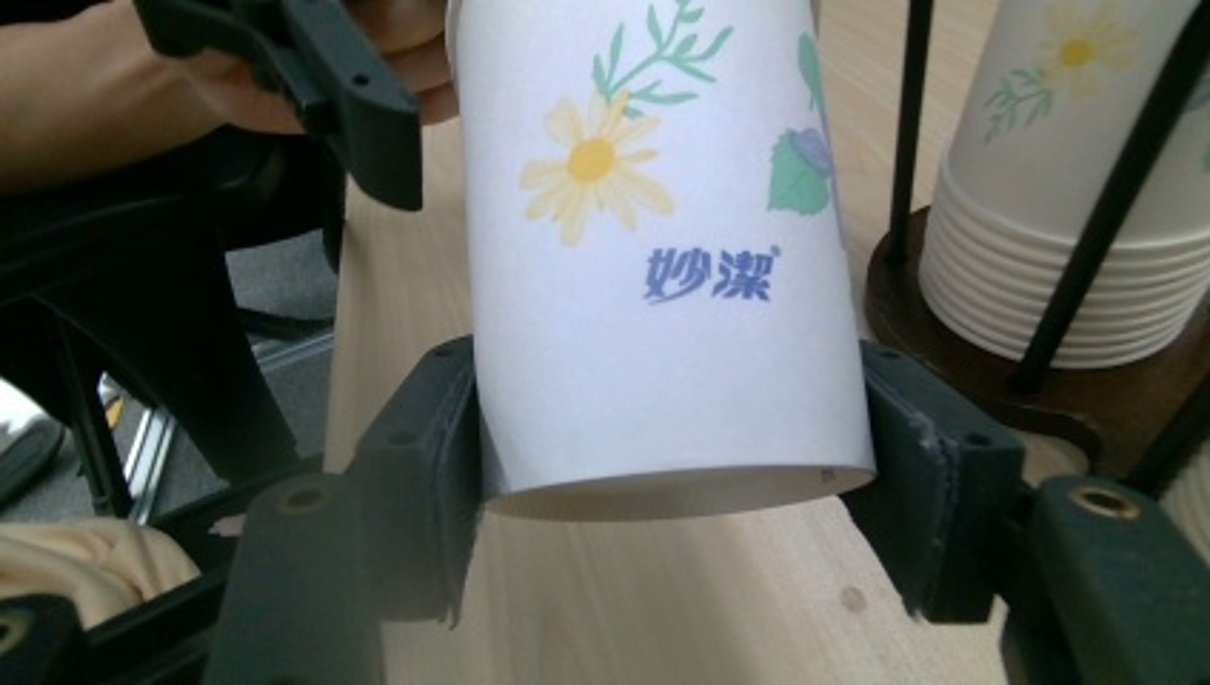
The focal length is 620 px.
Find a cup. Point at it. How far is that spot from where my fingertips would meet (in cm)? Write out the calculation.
Where the fingertips would meet: pixel (652, 377), depth ≈ 11.2 cm
Cup: pixel (669, 355), depth ≈ 6.2 cm
Ahead = object depth - fingertip depth = 6.2 - 11.2 = -5.0 cm
Right of the fingertips ≈ -0.2 cm
Down from the fingertips ≈ -0.5 cm
Straight-line distance = √(ahead² + right² + down²) = √((-5.0)² + (-0.2)² + (-0.5)²) = 5.0 cm
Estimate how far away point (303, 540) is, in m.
0.056
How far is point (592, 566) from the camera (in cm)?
18.3
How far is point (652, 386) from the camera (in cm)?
6.1
